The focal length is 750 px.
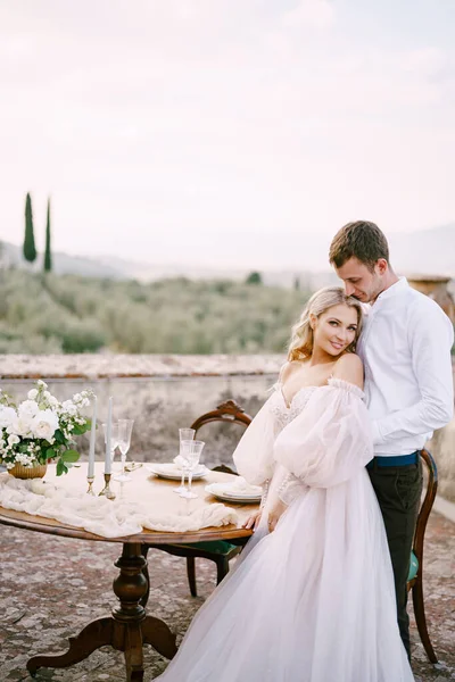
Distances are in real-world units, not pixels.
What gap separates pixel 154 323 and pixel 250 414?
1124cm

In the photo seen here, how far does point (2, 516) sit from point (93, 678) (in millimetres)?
855

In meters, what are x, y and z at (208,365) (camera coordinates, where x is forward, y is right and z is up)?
(6.04, -0.15, -0.20)

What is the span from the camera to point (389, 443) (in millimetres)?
2488

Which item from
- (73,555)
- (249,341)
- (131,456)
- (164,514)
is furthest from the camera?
(249,341)

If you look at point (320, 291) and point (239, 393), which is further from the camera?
point (239, 393)

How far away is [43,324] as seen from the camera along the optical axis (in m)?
14.8

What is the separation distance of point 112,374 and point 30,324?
9.79 meters

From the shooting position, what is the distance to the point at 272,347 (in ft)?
56.2

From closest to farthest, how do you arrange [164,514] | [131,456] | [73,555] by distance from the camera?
1. [164,514]
2. [73,555]
3. [131,456]

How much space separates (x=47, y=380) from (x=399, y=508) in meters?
3.43

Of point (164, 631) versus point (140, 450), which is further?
point (140, 450)

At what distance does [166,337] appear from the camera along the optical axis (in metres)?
16.7

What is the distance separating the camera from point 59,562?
4.20 meters

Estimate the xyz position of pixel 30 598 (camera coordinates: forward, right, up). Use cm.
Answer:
(363, -95, -124)

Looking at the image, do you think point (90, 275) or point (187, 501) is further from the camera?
point (90, 275)

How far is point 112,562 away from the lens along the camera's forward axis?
4246 millimetres

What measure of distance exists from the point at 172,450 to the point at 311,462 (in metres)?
3.38

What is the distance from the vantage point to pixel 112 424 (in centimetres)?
264

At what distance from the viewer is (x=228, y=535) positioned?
2.42 meters

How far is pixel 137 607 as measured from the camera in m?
2.80

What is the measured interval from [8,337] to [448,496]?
33.3 feet

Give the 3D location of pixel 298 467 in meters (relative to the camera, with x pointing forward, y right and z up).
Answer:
(2.47, 0.23, -0.42)
